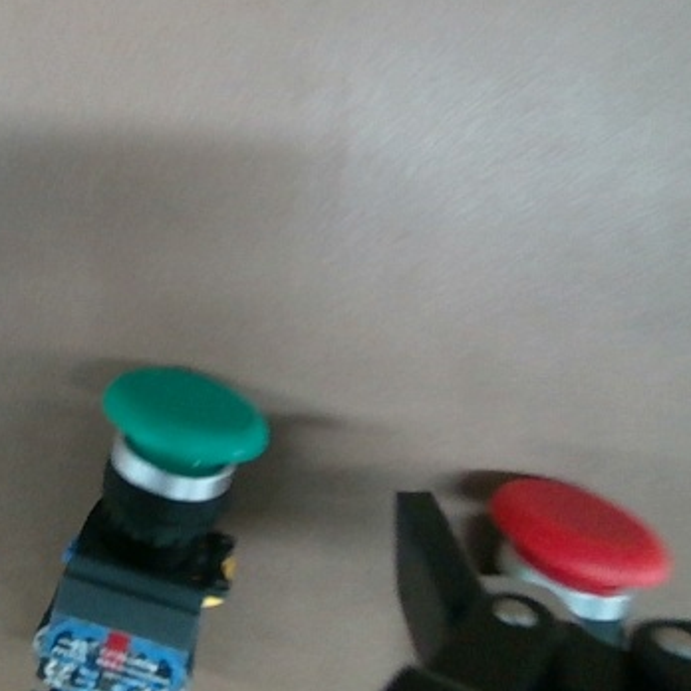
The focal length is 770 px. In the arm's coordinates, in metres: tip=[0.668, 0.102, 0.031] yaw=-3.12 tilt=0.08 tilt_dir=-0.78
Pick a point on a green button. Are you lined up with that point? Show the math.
Green button: at (173, 491)
Going straight down, the gripper lands at: (188, 499)
Error right in the image: about -0.004 m
Error up in the image: about 0.002 m
Image right, in the arm's axes = (cos(yaw), sin(yaw)) = (cos(-3.12), sin(-3.12)) = (-1.000, -0.022)
Image up, in the arm's axes = (-sin(yaw), cos(yaw)) = (0.022, -1.000)
Move = error right * image right + error up * image up = -0.004 * (-1.000, -0.022) + 0.002 * (0.022, -1.000) = (0.004, -0.002) m
Target = tip + move = (0.668, 0.102) + (0.004, -0.002) = (0.672, 0.100) m
Distance to move = sqrt(0.004^2 + (-0.002)^2) = 0.004 m
Lined up (within 0.02 m)? 0.004 < 0.02, so yes
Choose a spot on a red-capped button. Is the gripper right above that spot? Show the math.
Red-capped button: at (578, 535)
Going straight down, the gripper lands at: (188, 499)
Error right in the image: about 0.088 m
Error up in the image: about -0.010 m
Image right, in the arm's axes = (cos(yaw), sin(yaw)) = (cos(-3.12), sin(-3.12)) = (-1.000, -0.022)
Image up, in the arm's axes = (-sin(yaw), cos(yaw)) = (0.022, -1.000)
Move = error right * image right + error up * image up = 0.088 * (-1.000, -0.022) + (-0.010) * (0.022, -1.000) = (-0.088, 0.008) m
Target = tip + move = (0.668, 0.102) + (-0.088, 0.008) = (0.580, 0.110) m
Distance to move = sqrt((-0.088)^2 + 0.008^2) = 0.088 m
Lined up (within 0.02 m)? 0.088 >= 0.02, so no
